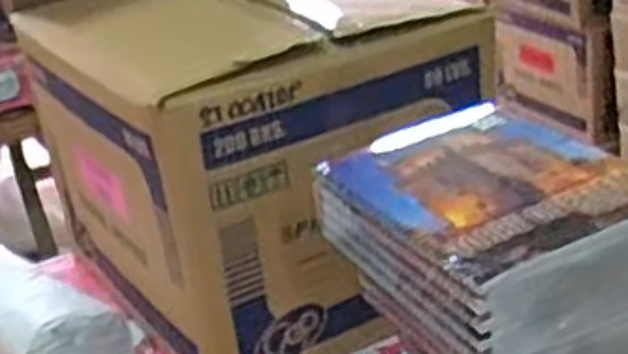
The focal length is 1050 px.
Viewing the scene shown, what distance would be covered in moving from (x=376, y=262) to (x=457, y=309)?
3.62 inches

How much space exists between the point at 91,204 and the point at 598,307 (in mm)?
630

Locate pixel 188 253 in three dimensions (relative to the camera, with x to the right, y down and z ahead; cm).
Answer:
(-10.5, 6.4, 88.1)

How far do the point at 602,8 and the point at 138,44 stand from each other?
58.77 inches

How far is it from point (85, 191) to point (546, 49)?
1543 millimetres

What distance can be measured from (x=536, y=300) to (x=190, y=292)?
1.314 feet

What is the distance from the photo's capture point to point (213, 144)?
859mm

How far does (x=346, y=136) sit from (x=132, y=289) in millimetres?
291

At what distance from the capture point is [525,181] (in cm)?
64.4

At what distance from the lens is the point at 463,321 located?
57.5cm

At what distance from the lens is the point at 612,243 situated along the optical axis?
58.4cm

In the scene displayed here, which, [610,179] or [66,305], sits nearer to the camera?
[610,179]

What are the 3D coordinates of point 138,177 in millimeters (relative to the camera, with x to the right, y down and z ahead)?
(-155, 1, 920)

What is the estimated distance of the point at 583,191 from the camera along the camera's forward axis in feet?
2.036

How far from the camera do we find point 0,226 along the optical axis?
7.848ft

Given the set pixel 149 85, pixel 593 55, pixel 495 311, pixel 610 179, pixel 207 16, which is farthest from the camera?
pixel 593 55

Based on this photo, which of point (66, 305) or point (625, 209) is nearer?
point (625, 209)

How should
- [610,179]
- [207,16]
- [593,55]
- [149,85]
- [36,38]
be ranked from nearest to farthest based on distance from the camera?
[610,179]
[149,85]
[207,16]
[36,38]
[593,55]

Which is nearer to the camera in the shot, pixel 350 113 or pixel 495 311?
pixel 495 311

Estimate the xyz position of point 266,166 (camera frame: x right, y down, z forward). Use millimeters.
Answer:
(-41, -9, 890)

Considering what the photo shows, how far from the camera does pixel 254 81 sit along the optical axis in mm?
850

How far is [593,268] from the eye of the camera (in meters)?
0.587

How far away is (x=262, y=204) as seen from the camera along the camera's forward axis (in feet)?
2.941
